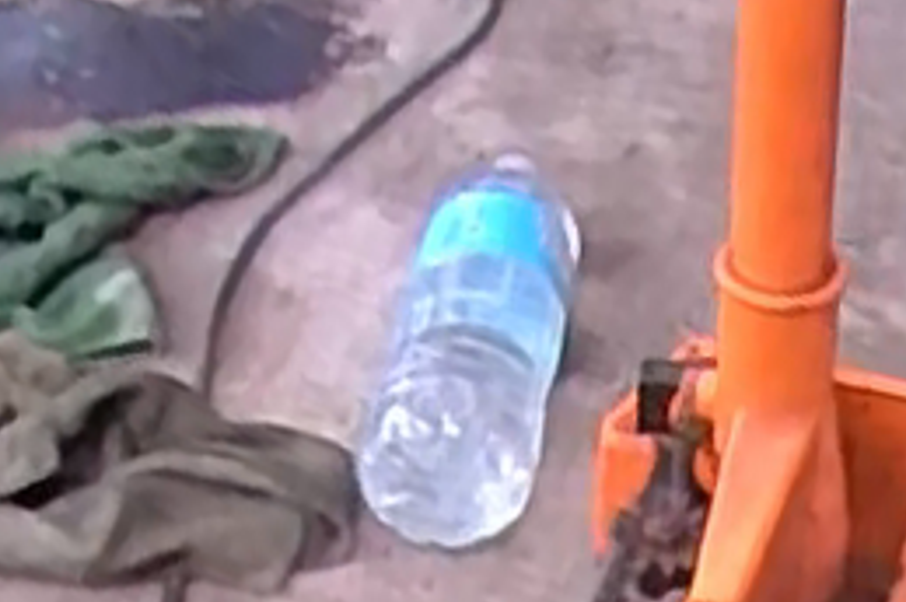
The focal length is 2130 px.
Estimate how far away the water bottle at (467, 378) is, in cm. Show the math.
Opposite edges: (514, 157), (428, 549)
Real size ~ 19.5 cm
Size in the image = sqrt((514 - 428)**2 + (549 - 157)**2) = 401 px
Distance = focal length * real size / size in the image = 2130 * 19.5 / 401 = 103.6 cm
